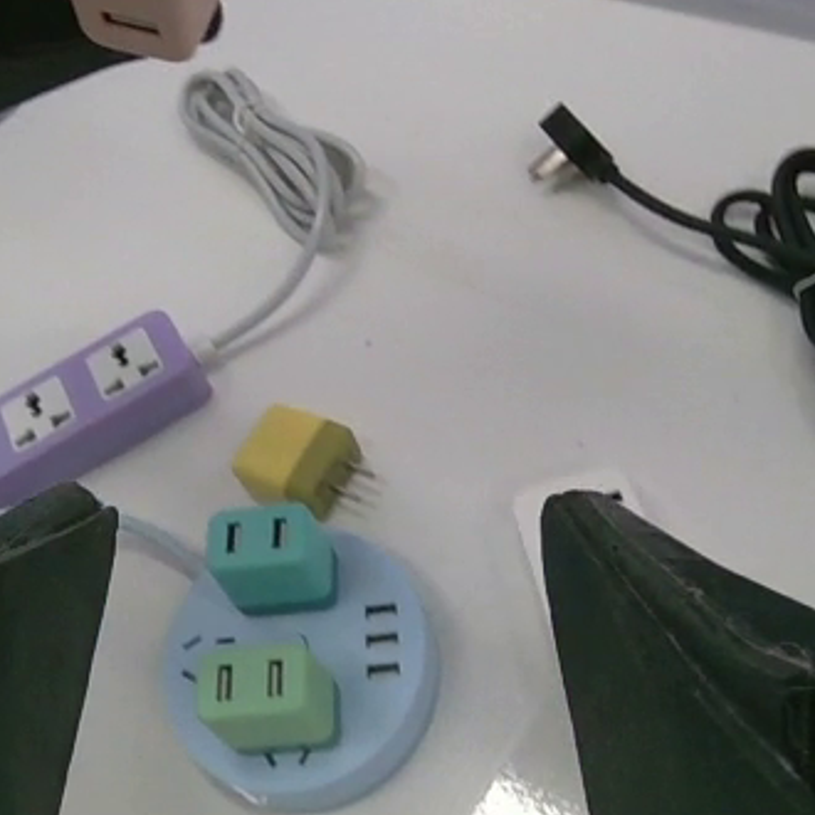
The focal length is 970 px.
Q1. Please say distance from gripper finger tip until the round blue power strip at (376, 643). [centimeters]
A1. 23.8

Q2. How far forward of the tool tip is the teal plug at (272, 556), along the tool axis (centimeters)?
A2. 9.8

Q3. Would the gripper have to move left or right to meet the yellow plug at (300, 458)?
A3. left

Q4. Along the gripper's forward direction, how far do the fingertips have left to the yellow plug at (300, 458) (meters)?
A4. 0.172

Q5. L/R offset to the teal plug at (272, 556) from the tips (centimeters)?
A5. left 2.2

